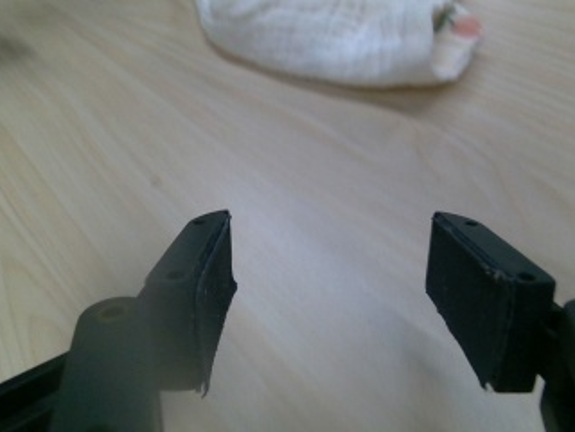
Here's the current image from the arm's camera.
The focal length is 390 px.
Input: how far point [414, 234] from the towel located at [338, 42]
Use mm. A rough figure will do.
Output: 113
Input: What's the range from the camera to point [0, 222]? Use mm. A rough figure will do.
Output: 211
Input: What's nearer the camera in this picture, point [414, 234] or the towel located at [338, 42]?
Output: point [414, 234]
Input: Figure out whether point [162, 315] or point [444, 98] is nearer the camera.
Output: point [162, 315]
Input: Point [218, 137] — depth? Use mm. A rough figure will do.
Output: 209
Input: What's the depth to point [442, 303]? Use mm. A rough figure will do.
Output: 93
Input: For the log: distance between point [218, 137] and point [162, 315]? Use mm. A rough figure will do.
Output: 153
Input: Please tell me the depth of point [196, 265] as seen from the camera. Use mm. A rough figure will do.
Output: 73
